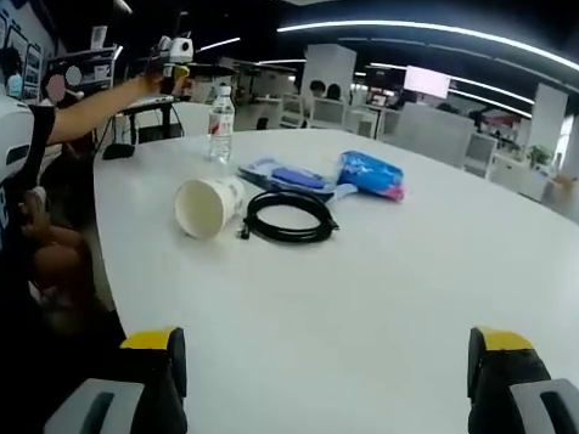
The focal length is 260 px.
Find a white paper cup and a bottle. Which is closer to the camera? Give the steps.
White paper cup: pixel (207, 203), depth ≈ 28.5 cm
Bottle: pixel (223, 112), depth ≈ 52.1 cm
Compare the depths: 28.5 < 52.1
Closer: white paper cup
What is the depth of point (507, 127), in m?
3.689
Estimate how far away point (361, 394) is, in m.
0.149
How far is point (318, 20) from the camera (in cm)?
366.8
